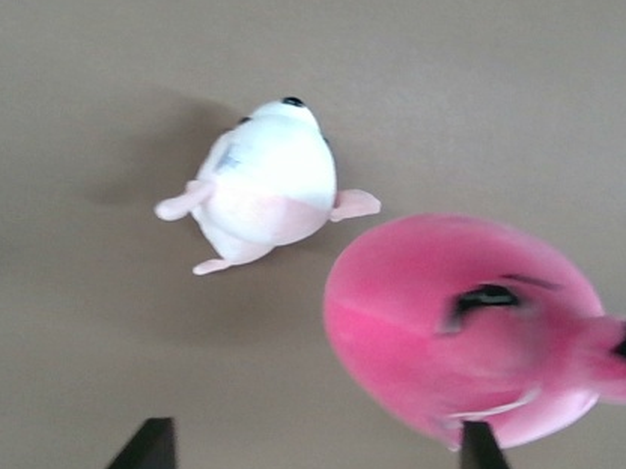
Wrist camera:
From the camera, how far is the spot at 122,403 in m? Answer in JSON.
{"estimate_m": 0.585}
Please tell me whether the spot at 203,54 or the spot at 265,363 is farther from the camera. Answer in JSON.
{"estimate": "spot at 265,363"}
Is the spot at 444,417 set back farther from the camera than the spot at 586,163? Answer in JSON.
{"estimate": false}
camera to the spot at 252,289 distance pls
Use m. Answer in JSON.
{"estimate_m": 0.596}
